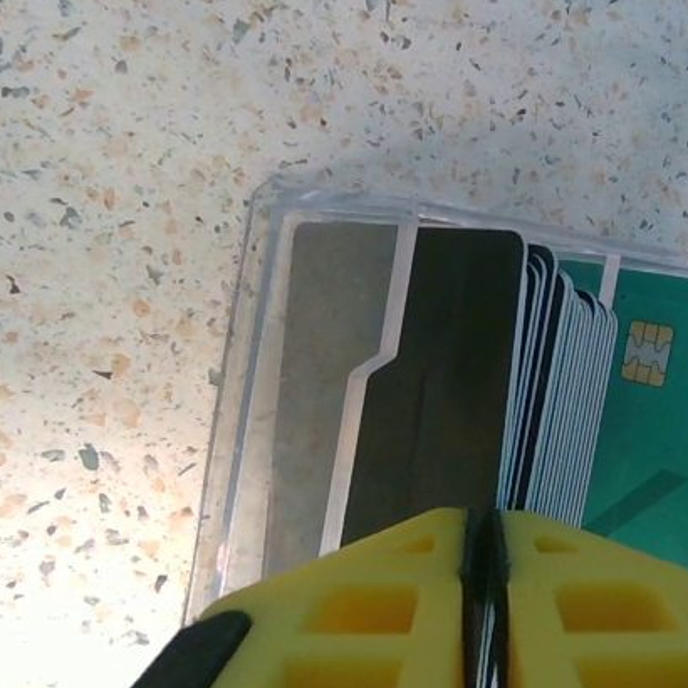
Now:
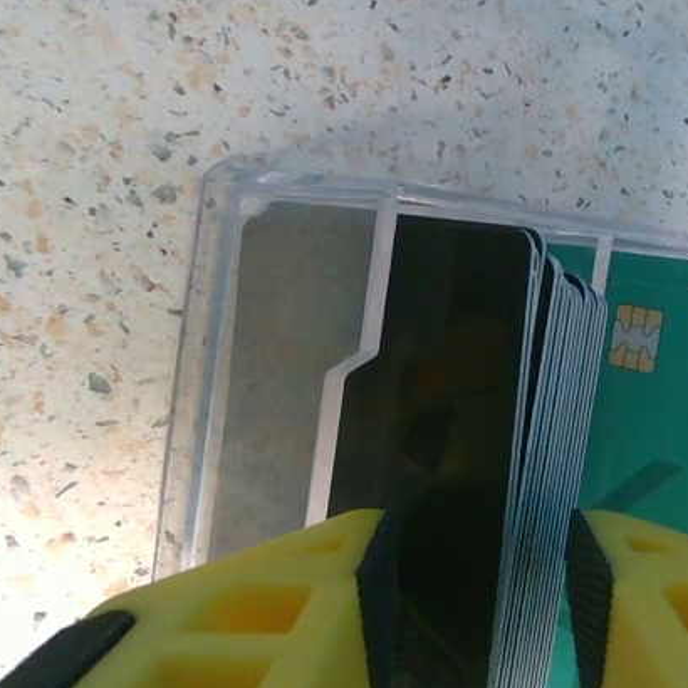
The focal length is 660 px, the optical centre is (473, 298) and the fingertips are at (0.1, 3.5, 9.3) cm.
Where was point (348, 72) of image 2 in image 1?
[435, 107]
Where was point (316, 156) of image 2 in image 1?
[405, 182]
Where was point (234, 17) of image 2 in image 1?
[339, 61]
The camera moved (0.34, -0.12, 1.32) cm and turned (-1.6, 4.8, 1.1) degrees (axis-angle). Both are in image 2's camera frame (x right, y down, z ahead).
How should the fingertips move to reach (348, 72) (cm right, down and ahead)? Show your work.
Match in image 1: (435, 107)
Lens distortion: small
Without the rotation = (435, 107) rotated by (1.6, -4.8, -1.1) degrees = (375, 86)
Disparity in x = 375 - 348 = 27 px
Pixels from centre = 375 - 473 = -98 px
Depth = (focal length × move right - pixels from centre × move ahead) / disparity = (660 × 0.34 - (-98) × 1.32) / 27 = (224.4 - (-129.36)) / 27 = 353.76 / 27 = 13.1 cm
Right of the camera = (x - centre x) × depth / focal length = (348 - 473) × 13.1 / 660 = -2.5 cm
Down from the camera = (y - centre y) × depth / focal length = (72 - 298) × 13.1 / 660 = -4.5 cm
Offset = (right, down, depth) - fingertips = (-2.5, -4.5, 13.1) - (0.1, 3.5, 9.3) = (-2.6, -8.0, 3.8) cm
If I closed now, would that point be between the fingertips? no
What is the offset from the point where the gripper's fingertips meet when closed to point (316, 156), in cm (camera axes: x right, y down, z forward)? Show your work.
Match in image 1: (405, 182)
Lens distortion: small
Without the rotation = (405, 182) rotated by (1.6, -4.8, -1.1) degrees = (346, 163)
Disparity in x = 346 - 316 = 30 px
Pixels from centre = 346 - 473 = -127 px
Depth = (focal length × move right - pixels from centre × move ahead) / disparity = (660 × 0.34 - (-127) × 1.32) / 30 = (224.4 - (-167.64)) / 30 = 392.04 / 30 = 13.1 cm
Right of the camera = (x - centre x) × depth / focal length = (316 - 473) × 13.1 / 660 = -3.1 cm
Down from the camera = (y - centre y) × depth / focal length = (156 - 298) × 13.1 / 660 = -2.8 cm
Offset = (right, down, depth) - fingertips = (-3.1, -2.8, 13.1) - (0.1, 3.5, 9.3) = (-3.2, -6.3, 3.8) cm
If I closed now, would that point be between the fingertips? no
